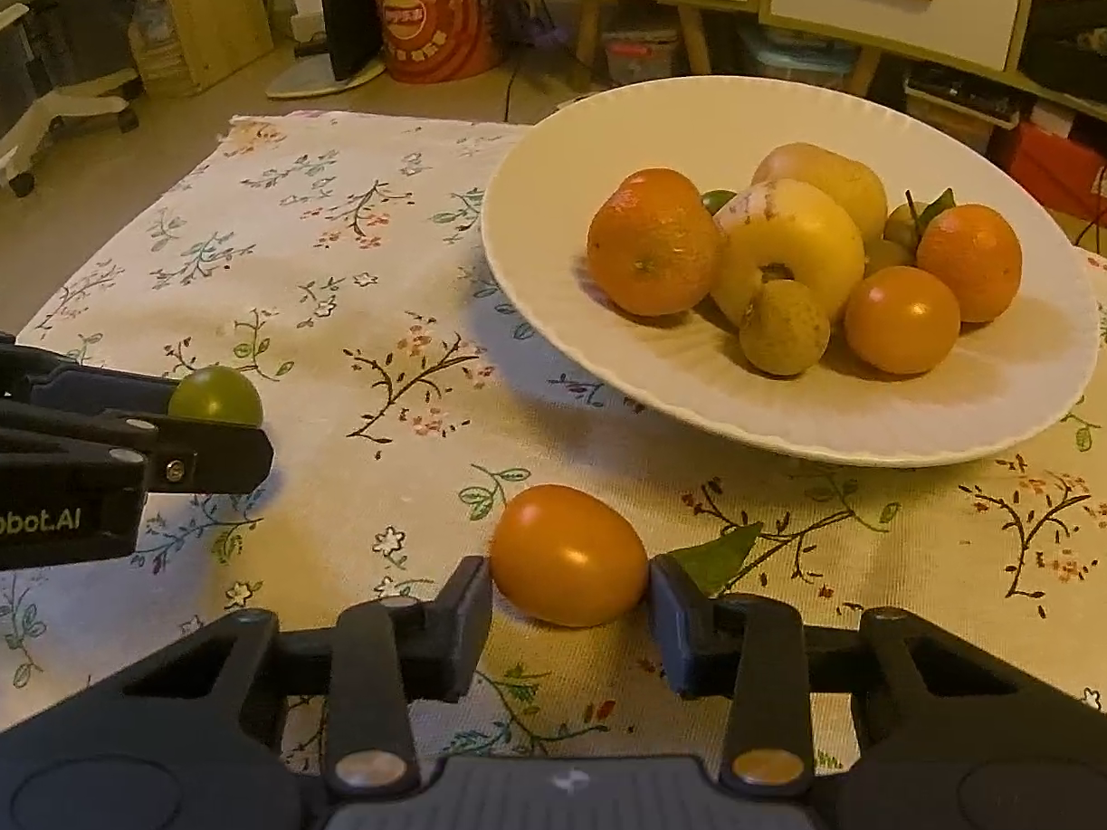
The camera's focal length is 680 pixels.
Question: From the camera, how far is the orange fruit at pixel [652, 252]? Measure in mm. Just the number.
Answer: 175

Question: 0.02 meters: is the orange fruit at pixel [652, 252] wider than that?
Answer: Yes

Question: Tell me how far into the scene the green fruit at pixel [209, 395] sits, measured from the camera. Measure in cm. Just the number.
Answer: 16

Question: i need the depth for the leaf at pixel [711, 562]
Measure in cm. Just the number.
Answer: 17

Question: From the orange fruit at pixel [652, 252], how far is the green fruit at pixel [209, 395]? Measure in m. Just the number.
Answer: 0.12

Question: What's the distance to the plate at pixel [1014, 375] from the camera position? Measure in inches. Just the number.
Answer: 7

